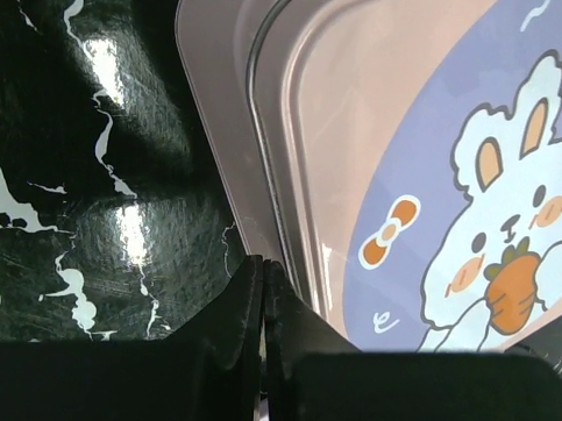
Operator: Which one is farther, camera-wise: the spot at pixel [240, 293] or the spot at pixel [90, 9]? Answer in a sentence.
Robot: The spot at pixel [90, 9] is the more distant one.
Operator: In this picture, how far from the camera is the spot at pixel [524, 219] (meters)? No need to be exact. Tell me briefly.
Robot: Looks like 0.17 meters.
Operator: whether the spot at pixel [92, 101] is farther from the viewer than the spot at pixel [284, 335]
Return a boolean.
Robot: True
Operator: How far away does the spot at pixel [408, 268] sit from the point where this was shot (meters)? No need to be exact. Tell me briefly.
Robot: 0.15 meters.
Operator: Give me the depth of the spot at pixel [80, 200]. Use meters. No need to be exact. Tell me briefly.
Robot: Somewhere near 0.15 meters.
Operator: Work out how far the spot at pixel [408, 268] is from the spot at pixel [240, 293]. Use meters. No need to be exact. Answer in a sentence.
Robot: I get 0.07 meters.
